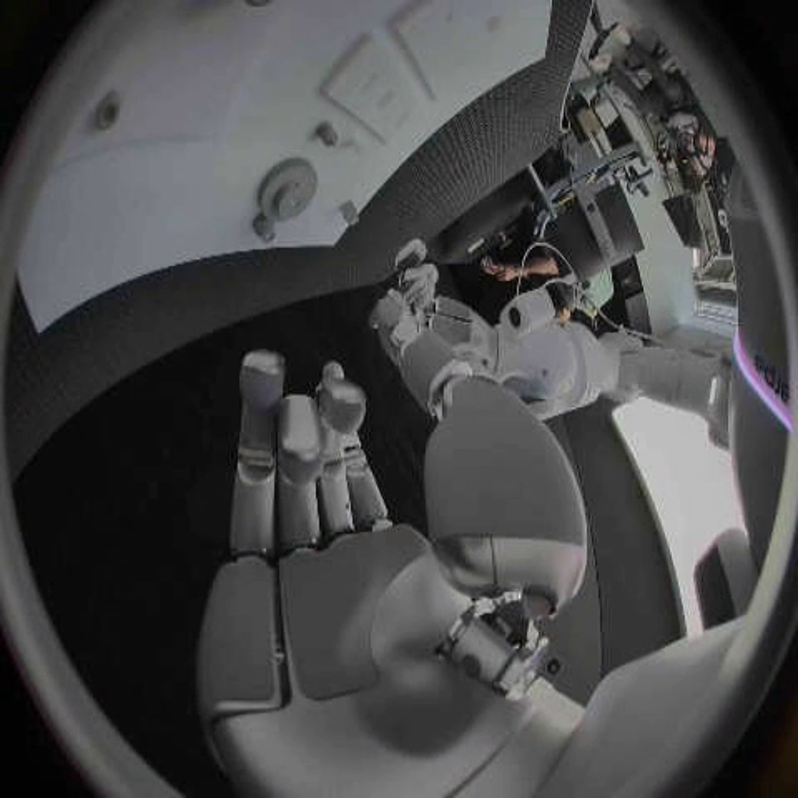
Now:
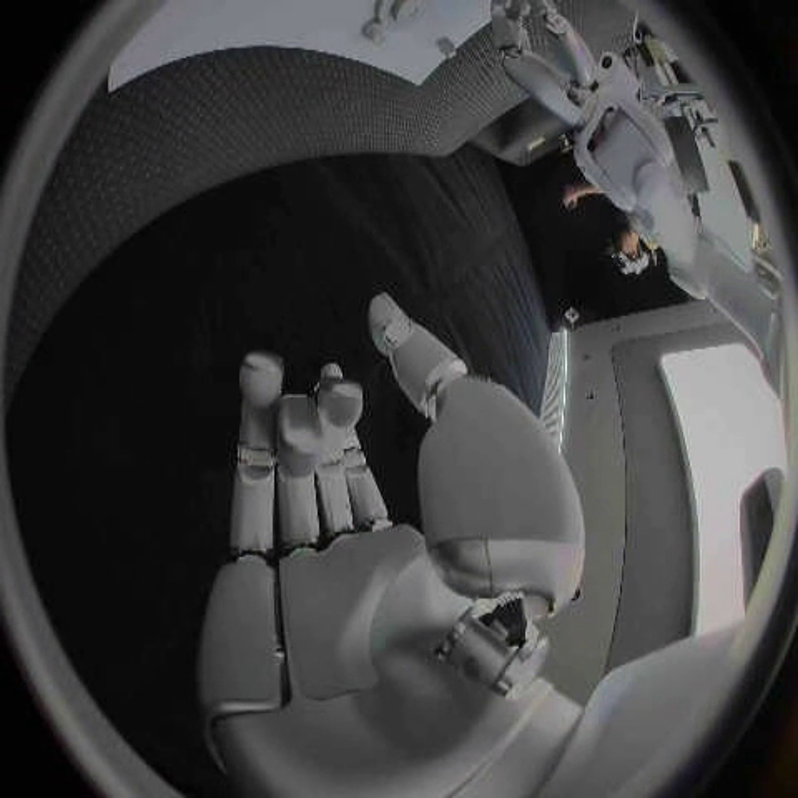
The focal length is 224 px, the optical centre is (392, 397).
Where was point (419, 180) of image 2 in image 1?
[367, 293]
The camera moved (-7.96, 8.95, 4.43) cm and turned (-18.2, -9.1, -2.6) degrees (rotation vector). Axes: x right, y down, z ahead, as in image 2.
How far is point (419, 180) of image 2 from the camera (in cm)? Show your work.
Match in image 1: (367, 293)
Lens distortion: too large to triangulate
Depth by eye ~ 101.1 cm
